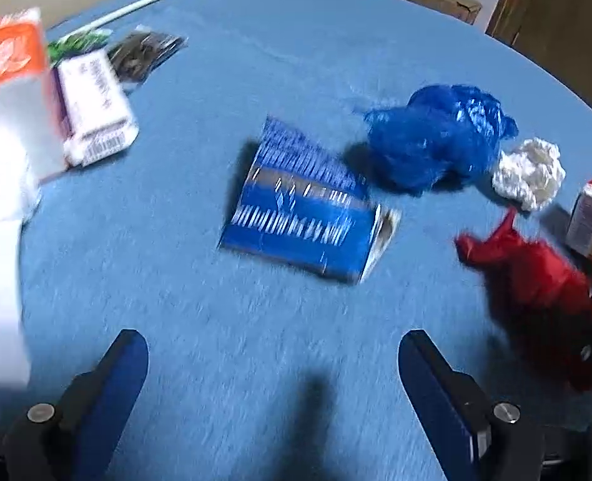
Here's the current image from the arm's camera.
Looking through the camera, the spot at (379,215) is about 18cm away.
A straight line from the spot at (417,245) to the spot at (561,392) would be 12cm long.
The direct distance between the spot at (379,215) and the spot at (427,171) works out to 6cm.
